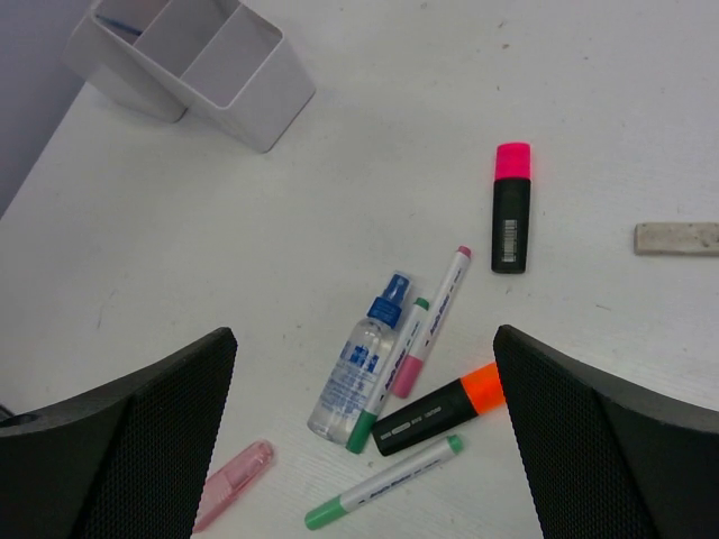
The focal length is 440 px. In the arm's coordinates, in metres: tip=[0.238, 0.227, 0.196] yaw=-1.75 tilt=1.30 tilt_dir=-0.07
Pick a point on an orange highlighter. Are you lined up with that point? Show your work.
Orange highlighter: at (438, 410)
Going straight down, the gripper lands at: (456, 395)
Gap right in the picture: about -0.013 m
Gap up in the picture: about -0.009 m
Picture right, in the arm's axes = (cos(yaw), sin(yaw)) = (cos(-1.75), sin(-1.75)) = (-0.178, -0.984)
Picture up, in the arm's axes = (-sin(yaw), cos(yaw)) = (0.984, -0.178)
Move = gap right * picture right + gap up * picture up = -0.013 * (-0.178, -0.984) + (-0.009) * (0.984, -0.178) = (-0.007, 0.014) m
Goal = tip + move = (0.238, 0.227) + (-0.007, 0.014) = (0.231, 0.241) m
Length of the move = sqrt((-0.007)^2 + 0.014^2) = 0.016 m
Lined up (within 0.02 m)? 0.016 < 0.02, so yes
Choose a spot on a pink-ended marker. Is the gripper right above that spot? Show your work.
Pink-ended marker: at (429, 323)
Going straight down, the gripper lands at: (456, 395)
Gap right in the picture: about -0.017 m
Gap up in the picture: about 0.052 m
Picture right, in the arm's axes = (cos(yaw), sin(yaw)) = (cos(-1.75), sin(-1.75)) = (-0.178, -0.984)
Picture up, in the arm's axes = (-sin(yaw), cos(yaw)) = (0.984, -0.178)
Move = gap right * picture right + gap up * picture up = -0.017 * (-0.178, -0.984) + 0.052 * (0.984, -0.178) = (0.054, 0.007) m
Goal = tip + move = (0.238, 0.227) + (0.054, 0.007) = (0.292, 0.234) m
Length of the move = sqrt(0.054^2 + 0.007^2) = 0.054 m
Lined up (within 0.02 m)? 0.054 >= 0.02, so no
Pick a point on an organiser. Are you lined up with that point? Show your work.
Organiser: at (242, 79)
Going straight down, the gripper lands at: (456, 395)
Gap right in the picture: about -0.172 m
Gap up in the picture: about 0.293 m
Picture right, in the arm's axes = (cos(yaw), sin(yaw)) = (cos(-1.75), sin(-1.75)) = (-0.178, -0.984)
Picture up, in the arm's axes = (-sin(yaw), cos(yaw)) = (0.984, -0.178)
Move = gap right * picture right + gap up * picture up = -0.172 * (-0.178, -0.984) + 0.293 * (0.984, -0.178) = (0.319, 0.117) m
Goal = tip + move = (0.238, 0.227) + (0.319, 0.117) = (0.557, 0.344) m
Length of the move = sqrt(0.319^2 + 0.117^2) = 0.340 m
Lined up (within 0.02 m)? 0.340 >= 0.02, so no
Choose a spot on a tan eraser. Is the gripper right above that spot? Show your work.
Tan eraser: at (676, 236)
Going straight down, the gripper lands at: (456, 395)
Gap right in the picture: about 0.151 m
Gap up in the picture: about 0.096 m
Picture right, in the arm's axes = (cos(yaw), sin(yaw)) = (cos(-1.75), sin(-1.75)) = (-0.178, -0.984)
Picture up, in the arm's axes = (-sin(yaw), cos(yaw)) = (0.984, -0.178)
Move = gap right * picture right + gap up * picture up = 0.151 * (-0.178, -0.984) + 0.096 * (0.984, -0.178) = (0.068, -0.166) m
Goal = tip + move = (0.238, 0.227) + (0.068, -0.166) = (0.306, 0.061) m
Length of the move = sqrt(0.068^2 + (-0.166)^2) = 0.179 m
Lined up (within 0.02 m)? 0.179 >= 0.02, so no
